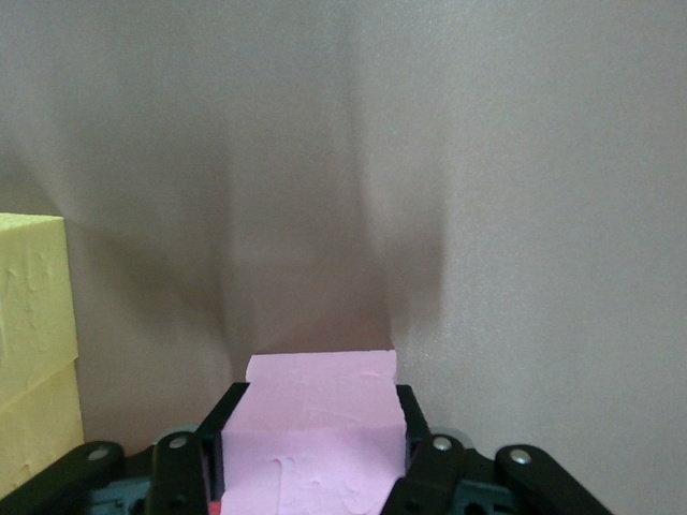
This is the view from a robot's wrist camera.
Which one is more distant from the lens: the half-hidden yellow block at pixel <33, 343> or the spot at pixel <187, 453>? -> the half-hidden yellow block at pixel <33, 343>
What depth would a depth sensor at the camera report for the spot at pixel <266, 427>? -> approx. 12.4 centimetres
i need the depth for the spot at pixel <117, 204> -> approx. 16.4 centimetres
How much distance separates the camera from the spot at pixel <199, 203>? -> approx. 16.2 centimetres
what's the real distance the spot at pixel <103, 226> to the half-hidden yellow block at pixel <33, 343> -> approx. 5.0 centimetres
Estimate the distance from the camera to the spot at pixel <253, 71>. -> approx. 15.0 centimetres
Please give distance of the spot at pixel <360, 284> from the spot at pixel <187, 453>. -> approx. 8.7 centimetres
